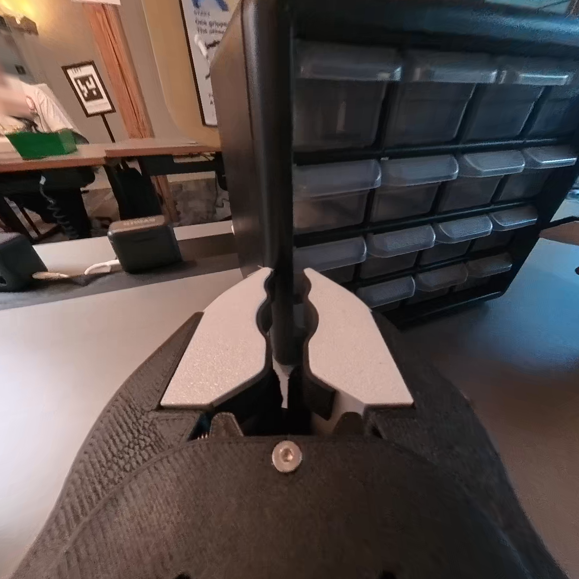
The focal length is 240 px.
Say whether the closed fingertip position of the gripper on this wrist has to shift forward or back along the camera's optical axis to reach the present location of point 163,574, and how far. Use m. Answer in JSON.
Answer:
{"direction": "back", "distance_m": 0.107}

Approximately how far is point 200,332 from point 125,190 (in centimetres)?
195.2

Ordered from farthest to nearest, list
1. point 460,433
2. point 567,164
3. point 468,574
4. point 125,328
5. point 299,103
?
point 125,328 → point 567,164 → point 299,103 → point 460,433 → point 468,574

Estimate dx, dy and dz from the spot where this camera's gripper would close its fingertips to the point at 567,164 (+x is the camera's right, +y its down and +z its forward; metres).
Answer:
(0.212, -0.085, 0.041)

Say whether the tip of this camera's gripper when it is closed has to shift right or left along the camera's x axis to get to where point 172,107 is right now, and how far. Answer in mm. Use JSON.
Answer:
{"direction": "left", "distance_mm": 134}

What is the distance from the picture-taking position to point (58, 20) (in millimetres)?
3722

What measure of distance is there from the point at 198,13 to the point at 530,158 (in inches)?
13.46

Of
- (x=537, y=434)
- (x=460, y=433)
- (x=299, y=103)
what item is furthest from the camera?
(x=537, y=434)

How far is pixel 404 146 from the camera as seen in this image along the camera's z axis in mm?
143

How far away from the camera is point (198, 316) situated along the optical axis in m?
0.092

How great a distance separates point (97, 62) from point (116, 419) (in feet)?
20.573

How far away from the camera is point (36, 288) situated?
30.9 centimetres

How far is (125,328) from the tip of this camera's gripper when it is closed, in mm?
202

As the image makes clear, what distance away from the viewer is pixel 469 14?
108 mm

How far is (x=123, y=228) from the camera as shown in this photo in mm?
309

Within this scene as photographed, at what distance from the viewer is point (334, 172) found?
0.436ft

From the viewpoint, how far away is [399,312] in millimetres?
232

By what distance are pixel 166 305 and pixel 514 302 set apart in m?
0.392

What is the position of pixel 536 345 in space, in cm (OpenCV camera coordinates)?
(22.5, 5.1, 22.2)

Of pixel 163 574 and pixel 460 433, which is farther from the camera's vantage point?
pixel 460 433

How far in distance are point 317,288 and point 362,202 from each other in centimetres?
8.0

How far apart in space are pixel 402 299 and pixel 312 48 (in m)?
0.194

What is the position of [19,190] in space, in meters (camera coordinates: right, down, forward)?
(-1.305, -0.478, 1.175)

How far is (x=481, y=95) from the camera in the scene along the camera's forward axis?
14.0 cm

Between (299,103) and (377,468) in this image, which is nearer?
(377,468)

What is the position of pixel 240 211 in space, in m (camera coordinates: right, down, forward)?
(-0.040, -0.064, 0.198)

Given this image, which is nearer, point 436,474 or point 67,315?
point 436,474
